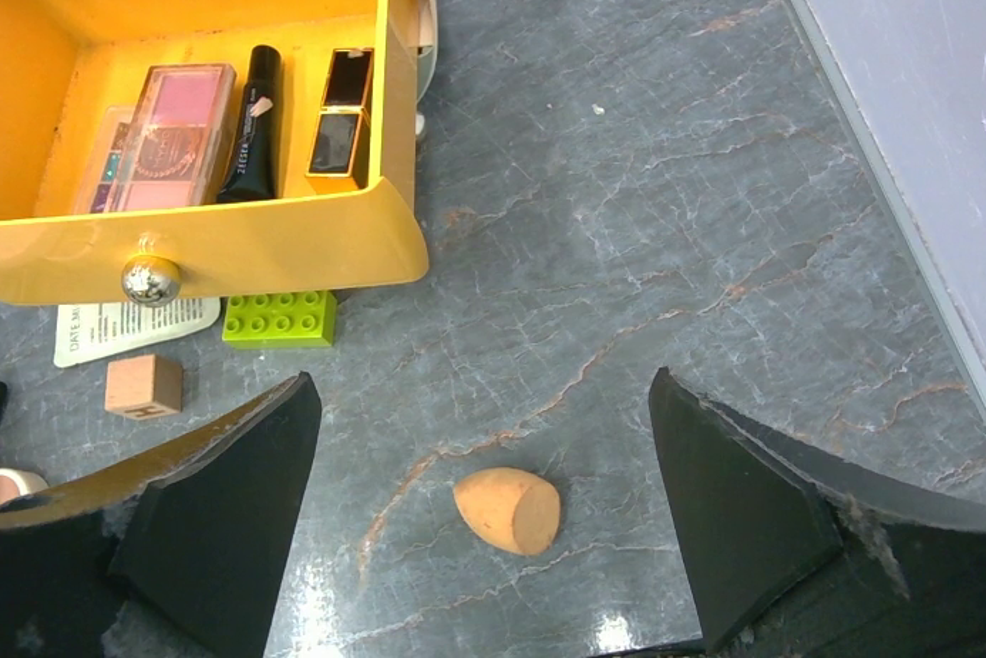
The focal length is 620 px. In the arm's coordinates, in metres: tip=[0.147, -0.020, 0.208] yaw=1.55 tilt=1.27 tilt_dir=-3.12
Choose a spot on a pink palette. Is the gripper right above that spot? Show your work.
Pink palette: pixel (175, 134)
Going straight down, the gripper lands at: (529, 477)
Offset right in the picture ≈ -0.166 m
Offset up in the picture ≈ 0.158 m
Picture right, in the arm's axes = (cos(yaw), sin(yaw)) = (cos(1.55), sin(1.55)) = (0.021, 1.000)
Picture up, in the arm's axes = (-sin(yaw), cos(yaw)) = (-1.000, 0.021)
Move = offset right * picture right + offset up * picture up = -0.166 * (0.021, 1.000) + 0.158 * (-1.000, 0.021) = (-0.161, -0.163) m
Target = tip + move = (0.147, -0.020) + (-0.161, -0.163) = (-0.014, -0.183) m
Length of the move = sqrt((-0.161)^2 + (-0.163)^2) = 0.229 m
Lined up (within 0.02 m)? 0.229 >= 0.02, so no
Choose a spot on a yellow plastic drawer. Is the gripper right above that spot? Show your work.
Yellow plastic drawer: pixel (41, 44)
Going straight down, the gripper lands at: (529, 477)
Offset right in the picture ≈ -0.250 m
Offset up in the picture ≈ 0.218 m
Picture right, in the arm's axes = (cos(yaw), sin(yaw)) = (cos(1.55), sin(1.55)) = (0.021, 1.000)
Picture up, in the arm's axes = (-sin(yaw), cos(yaw)) = (-1.000, 0.021)
Move = offset right * picture right + offset up * picture up = -0.250 * (0.021, 1.000) + 0.218 * (-1.000, 0.021) = (-0.223, -0.245) m
Target = tip + move = (0.147, -0.020) + (-0.223, -0.245) = (-0.076, -0.265) m
Length of the move = sqrt((-0.223)^2 + (-0.245)^2) = 0.331 m
Lined up (within 0.02 m)? 0.331 >= 0.02, so no
